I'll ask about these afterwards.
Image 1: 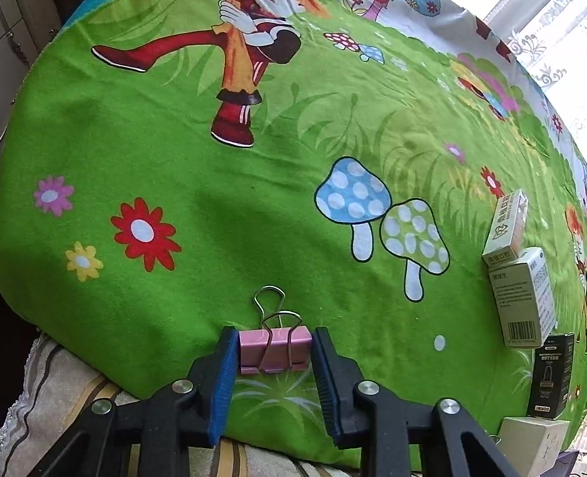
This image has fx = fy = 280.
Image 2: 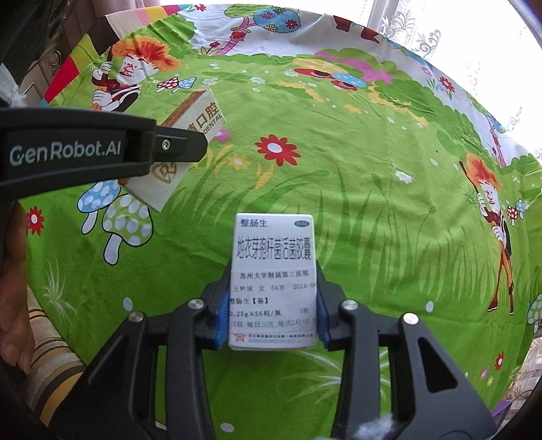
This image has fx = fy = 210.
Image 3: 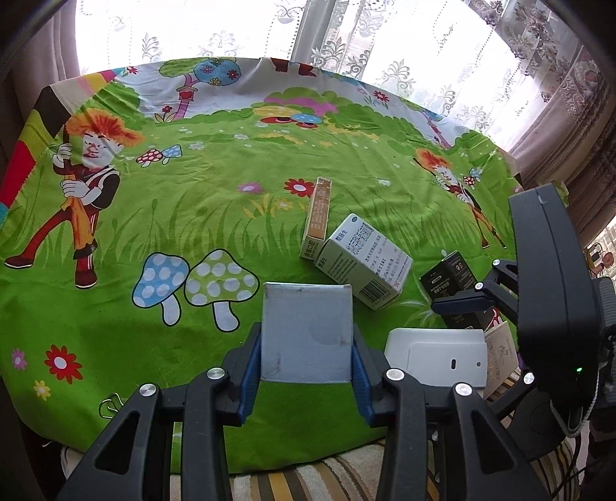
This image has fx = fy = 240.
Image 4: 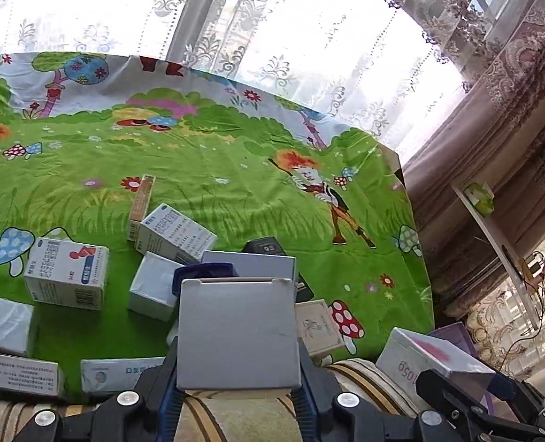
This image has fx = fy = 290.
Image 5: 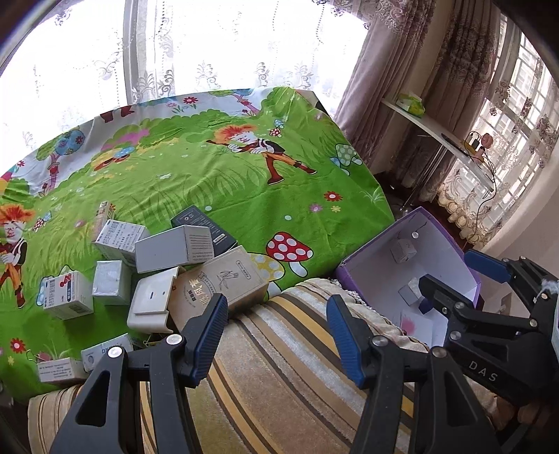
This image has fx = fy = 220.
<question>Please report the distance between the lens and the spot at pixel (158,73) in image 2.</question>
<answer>~9.4 inches</answer>
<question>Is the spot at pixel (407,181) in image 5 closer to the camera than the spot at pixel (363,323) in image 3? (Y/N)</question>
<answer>N</answer>
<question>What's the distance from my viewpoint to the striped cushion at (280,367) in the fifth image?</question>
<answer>~5.3 inches</answer>
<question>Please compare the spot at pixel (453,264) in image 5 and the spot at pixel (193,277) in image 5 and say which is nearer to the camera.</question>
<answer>The spot at pixel (193,277) in image 5</answer>
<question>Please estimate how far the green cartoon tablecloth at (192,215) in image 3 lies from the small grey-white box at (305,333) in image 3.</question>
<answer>~6.5 inches</answer>
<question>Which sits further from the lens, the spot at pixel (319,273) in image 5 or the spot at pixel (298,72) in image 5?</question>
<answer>The spot at pixel (298,72) in image 5</answer>
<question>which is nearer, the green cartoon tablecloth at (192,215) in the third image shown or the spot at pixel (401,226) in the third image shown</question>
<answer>The green cartoon tablecloth at (192,215) in the third image shown</answer>
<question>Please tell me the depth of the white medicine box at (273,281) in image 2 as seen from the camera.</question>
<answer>~3.6 inches</answer>
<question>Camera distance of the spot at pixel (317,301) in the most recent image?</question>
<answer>~7.9 inches</answer>
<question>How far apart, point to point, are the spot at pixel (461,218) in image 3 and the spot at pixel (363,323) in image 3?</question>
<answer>~11.0 inches</answer>
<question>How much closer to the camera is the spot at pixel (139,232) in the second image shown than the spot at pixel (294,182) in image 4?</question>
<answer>15.3 inches</answer>
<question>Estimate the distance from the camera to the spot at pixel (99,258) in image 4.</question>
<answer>~7.9 inches</answer>
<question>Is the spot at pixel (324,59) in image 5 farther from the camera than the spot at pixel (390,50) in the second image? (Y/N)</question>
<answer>Y</answer>
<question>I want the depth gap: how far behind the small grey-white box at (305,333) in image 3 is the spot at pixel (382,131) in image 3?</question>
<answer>~12.0 inches</answer>
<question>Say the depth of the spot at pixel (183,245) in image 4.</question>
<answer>~10.0 inches</answer>
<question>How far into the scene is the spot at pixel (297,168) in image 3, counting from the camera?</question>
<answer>~10.7 inches</answer>
